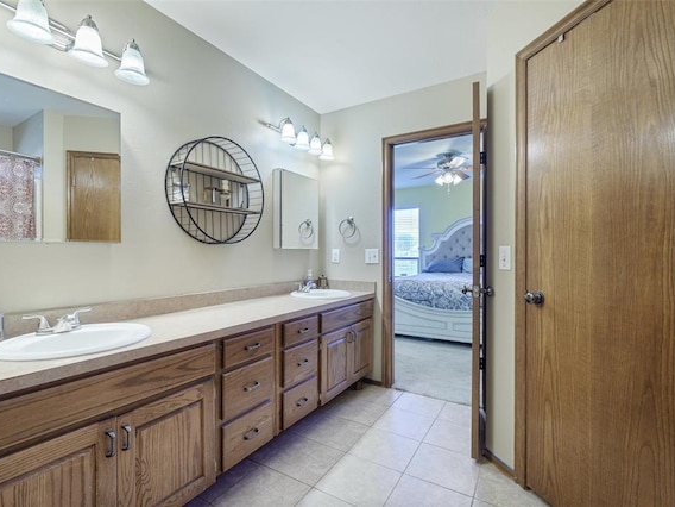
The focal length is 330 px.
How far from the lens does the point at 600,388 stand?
1.32m

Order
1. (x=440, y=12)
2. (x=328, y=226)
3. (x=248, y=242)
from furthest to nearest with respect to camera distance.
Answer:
(x=328, y=226) > (x=248, y=242) > (x=440, y=12)

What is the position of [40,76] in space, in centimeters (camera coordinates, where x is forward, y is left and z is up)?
(139, 129, 76)

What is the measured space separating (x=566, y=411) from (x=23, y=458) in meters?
1.94

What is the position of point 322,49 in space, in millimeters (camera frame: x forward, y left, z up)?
(2238, 105, 1377)

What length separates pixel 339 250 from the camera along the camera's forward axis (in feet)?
10.2

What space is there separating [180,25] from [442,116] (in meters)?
1.95

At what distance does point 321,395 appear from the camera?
222cm

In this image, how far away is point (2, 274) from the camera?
1271mm

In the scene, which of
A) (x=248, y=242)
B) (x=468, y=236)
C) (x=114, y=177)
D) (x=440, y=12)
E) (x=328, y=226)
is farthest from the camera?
(x=468, y=236)

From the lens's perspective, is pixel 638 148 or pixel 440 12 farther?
pixel 440 12

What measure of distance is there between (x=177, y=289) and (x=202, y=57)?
148 cm

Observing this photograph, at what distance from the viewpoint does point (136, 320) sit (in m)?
1.64

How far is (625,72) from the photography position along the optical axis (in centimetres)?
123

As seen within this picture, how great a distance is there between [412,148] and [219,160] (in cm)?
284

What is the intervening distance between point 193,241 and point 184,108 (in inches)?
31.5

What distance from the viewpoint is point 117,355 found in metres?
1.09

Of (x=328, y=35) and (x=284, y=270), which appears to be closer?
(x=328, y=35)

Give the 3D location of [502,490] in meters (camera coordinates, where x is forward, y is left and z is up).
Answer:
(1.63, -0.79, -1.15)

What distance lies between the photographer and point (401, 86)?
274cm

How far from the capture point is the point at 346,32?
2.07 m

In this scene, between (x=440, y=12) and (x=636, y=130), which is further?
(x=440, y=12)

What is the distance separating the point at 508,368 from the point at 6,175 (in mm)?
2457
